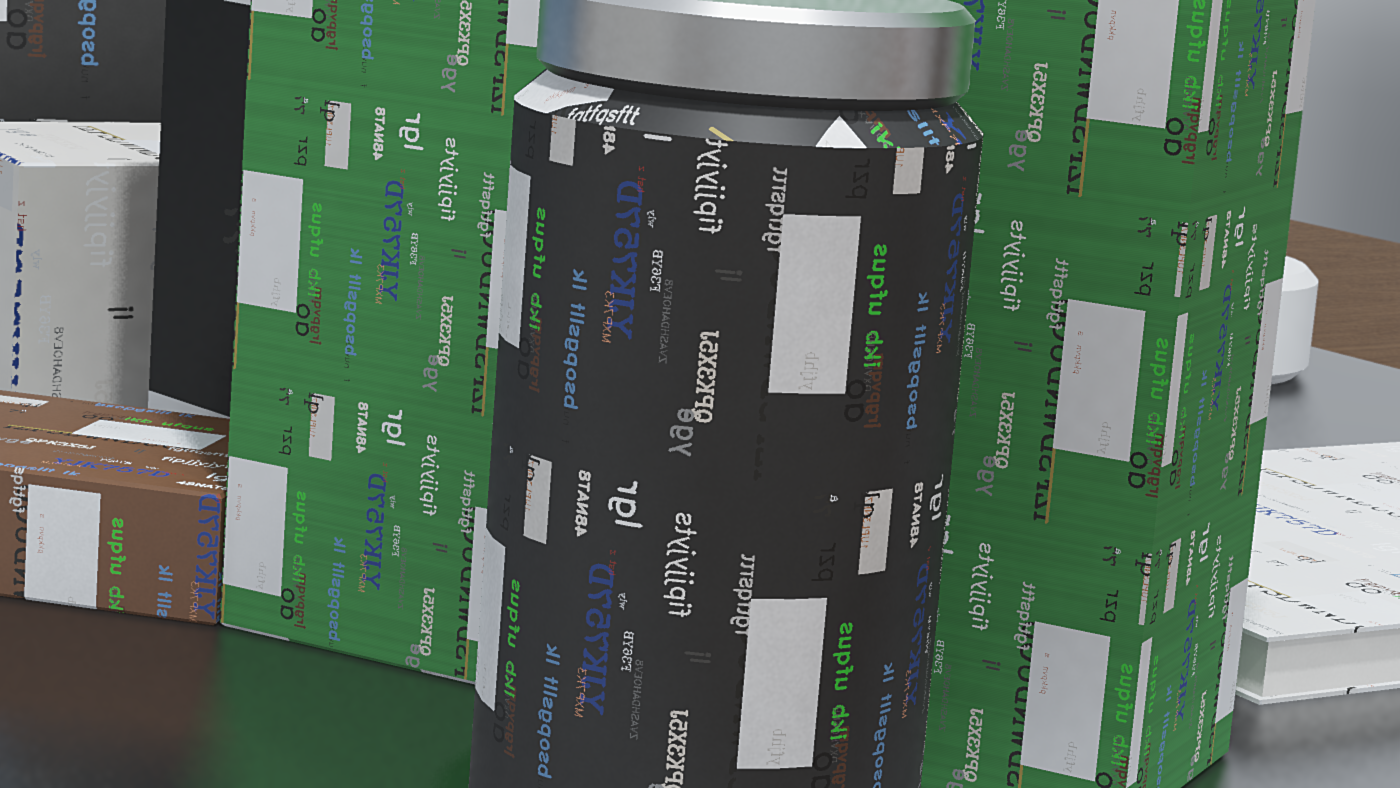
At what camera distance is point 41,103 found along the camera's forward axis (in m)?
0.89

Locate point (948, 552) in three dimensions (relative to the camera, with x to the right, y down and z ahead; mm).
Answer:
(45, 28, 568)

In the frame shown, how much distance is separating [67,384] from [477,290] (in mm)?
229

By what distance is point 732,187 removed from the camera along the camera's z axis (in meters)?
0.47

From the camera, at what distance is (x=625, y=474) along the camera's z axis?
0.49 m

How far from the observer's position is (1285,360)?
1000 mm

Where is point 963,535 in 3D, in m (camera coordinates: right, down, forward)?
(0.047, 0.025, 0.566)

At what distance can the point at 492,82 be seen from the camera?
0.60m

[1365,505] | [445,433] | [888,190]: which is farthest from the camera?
[1365,505]

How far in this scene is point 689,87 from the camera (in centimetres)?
47.7

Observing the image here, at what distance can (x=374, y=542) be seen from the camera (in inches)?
24.61

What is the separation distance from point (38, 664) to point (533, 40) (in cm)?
15.4

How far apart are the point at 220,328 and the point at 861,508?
0.908 feet

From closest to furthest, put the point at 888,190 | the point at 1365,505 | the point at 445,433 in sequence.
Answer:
the point at 888,190 < the point at 445,433 < the point at 1365,505

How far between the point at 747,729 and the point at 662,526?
35mm

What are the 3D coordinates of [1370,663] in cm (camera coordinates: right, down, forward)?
(14.1, 5.7, 66.5)

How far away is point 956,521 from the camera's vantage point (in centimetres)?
56.6

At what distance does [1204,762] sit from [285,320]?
0.20m

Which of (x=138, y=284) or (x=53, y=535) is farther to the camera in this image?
(x=138, y=284)

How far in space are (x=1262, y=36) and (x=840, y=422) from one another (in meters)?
0.13

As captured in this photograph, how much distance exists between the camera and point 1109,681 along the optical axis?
1.827ft
